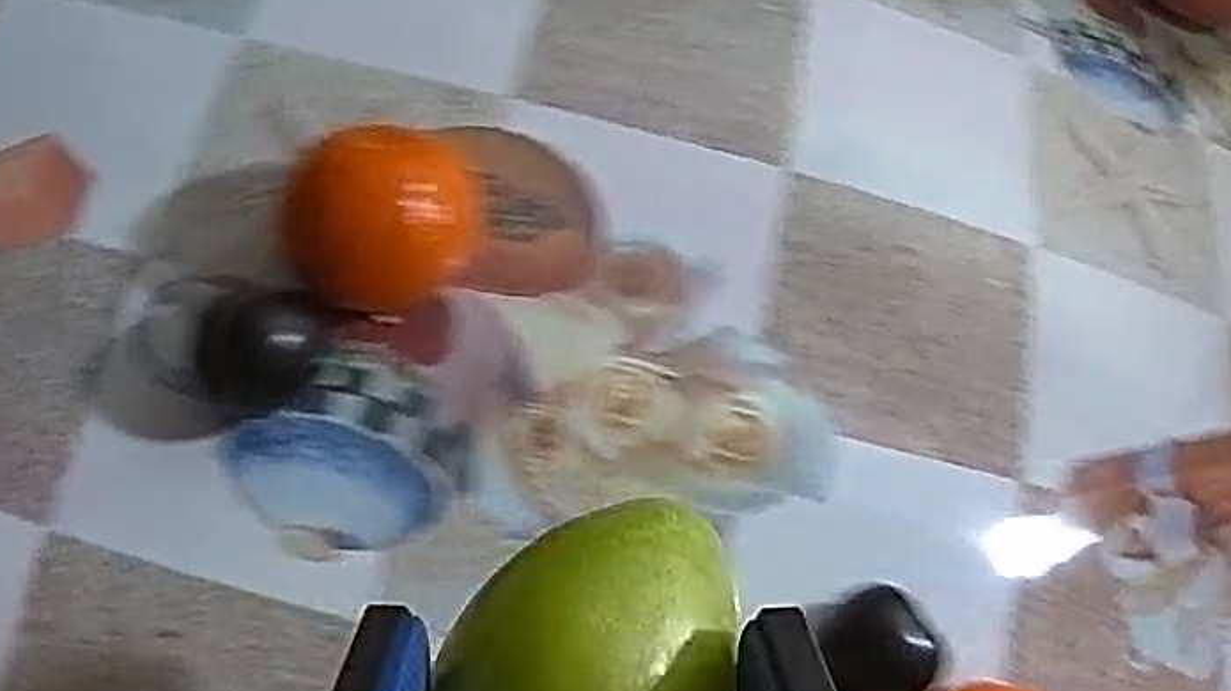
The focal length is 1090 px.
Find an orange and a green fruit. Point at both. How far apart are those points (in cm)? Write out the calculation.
Orange: at (378, 201), depth ~ 19.9 cm
Green fruit: at (585, 690), depth ~ 11.0 cm
Difference in the image plane ~ 7.3 cm
Depth difference = 19.9 - 11.0 = 8.9 cm
Distance = sqrt(difference in the image plane**2 + depth difference**2) = sqrt(7.3**2 + 8.9**2) = 11.5 cm
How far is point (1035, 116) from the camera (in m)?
0.274
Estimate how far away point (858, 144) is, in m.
0.259
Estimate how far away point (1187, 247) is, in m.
0.268
